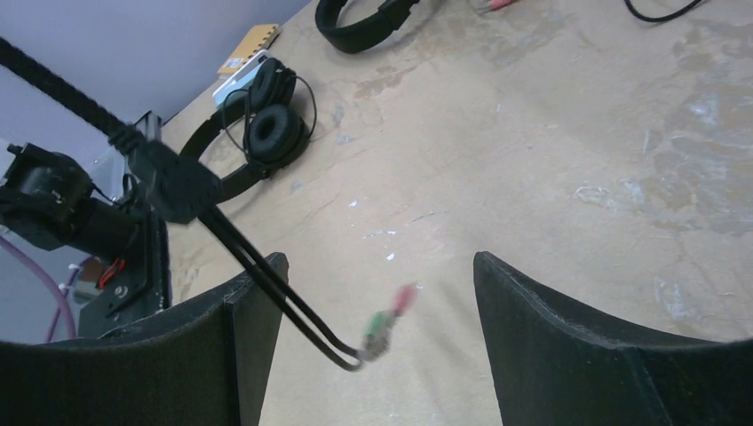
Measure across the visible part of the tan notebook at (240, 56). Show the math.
Actual size: about 11.8 cm
Endpoints: (220, 77), (273, 24)
Apparent size = sqrt((273 - 220)^2 + (77 - 24)^2) = 75 px
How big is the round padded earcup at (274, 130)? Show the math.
Actual size: about 6.5 cm
Endpoints: (253, 157), (292, 110)
Apparent size = sqrt((292 - 253)^2 + (157 - 110)^2) = 61 px
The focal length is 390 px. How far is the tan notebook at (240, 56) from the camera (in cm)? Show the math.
Depth = focal length * actual size / apparent size = 390 * 11.8 / 75 = 61.4 cm
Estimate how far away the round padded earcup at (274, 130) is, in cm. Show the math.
Depth = focal length * actual size / apparent size = 390 * 6.5 / 61 = 41.6 cm
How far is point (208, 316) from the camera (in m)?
0.084
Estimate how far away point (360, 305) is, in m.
0.301
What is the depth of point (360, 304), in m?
0.302
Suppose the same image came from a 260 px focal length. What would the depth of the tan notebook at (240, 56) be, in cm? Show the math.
Depth = focal length * actual size / apparent size = 260 * 11.8 / 75 = 40.9 cm
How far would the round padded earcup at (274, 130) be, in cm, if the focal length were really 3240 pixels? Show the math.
Depth = focal length * actual size / apparent size = 3240 * 6.5 / 61 = 345.2 cm
